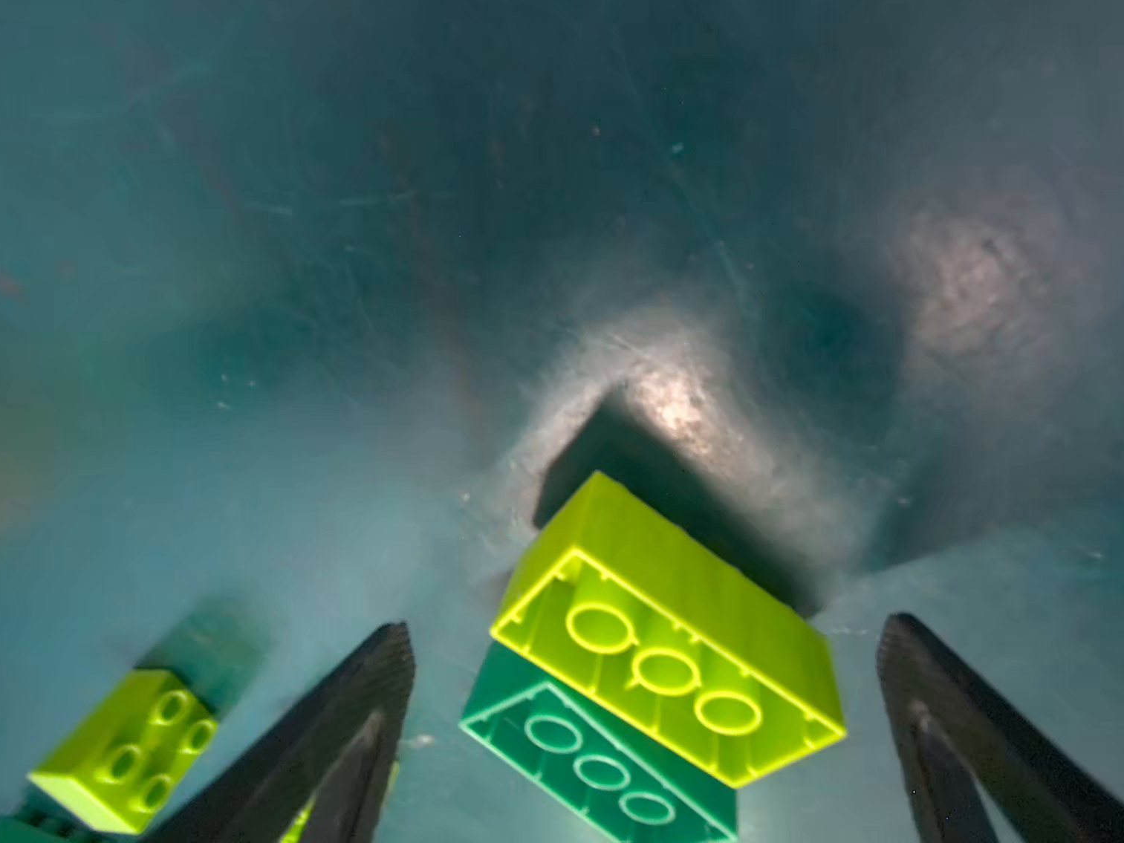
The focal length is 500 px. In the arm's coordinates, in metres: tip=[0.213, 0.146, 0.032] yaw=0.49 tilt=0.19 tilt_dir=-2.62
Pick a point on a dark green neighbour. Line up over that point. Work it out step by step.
Dark green neighbour: pixel (596, 773)
Where the gripper would land: (623, 636)
Offset right in the image ~ -0.007 m
Offset up in the image ~ -0.049 m
Image right, in the arm's axes = (cos(yaw), sin(yaw)) = (cos(0.49), sin(0.49)) = (0.882, 0.471)
Image up, in the arm's axes = (-sin(yaw), cos(yaw)) = (-0.471, 0.882)
Move = offset right * image right + offset up * image up = -0.007 * (0.882, 0.471) + (-0.049) * (-0.471, 0.882) = (0.017, -0.047) m
Goal = tip + move = (0.213, 0.146) + (0.017, -0.047) = (0.230, 0.099) m
Length of the move = sqrt(0.017**2 + (-0.047)**2) = 0.050 m
Lined up already (within 0.02 m)? 0.050 >= 0.02, so no
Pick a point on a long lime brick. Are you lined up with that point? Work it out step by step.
Long lime brick: pixel (683, 561)
Where the gripper would land: (623, 636)
Offset right in the image ~ 0.011 m
Offset up in the image ~ 0.011 m
Image right, in the arm's axes = (cos(yaw), sin(yaw)) = (cos(0.49), sin(0.49)) = (0.882, 0.471)
Image up, in the arm's axes = (-sin(yaw), cos(yaw)) = (-0.471, 0.882)
Move = offset right * image right + offset up * image up = 0.011 * (0.882, 0.471) + 0.011 * (-0.471, 0.882) = (0.005, 0.015) m
Goal = tip + move = (0.213, 0.146) + (0.005, 0.015) = (0.218, 0.161) m
Length of the move = sqrt(0.005**2 + 0.015**2) = 0.016 m
Lined up (within 0.02 m)? 0.016 < 0.02, so yes
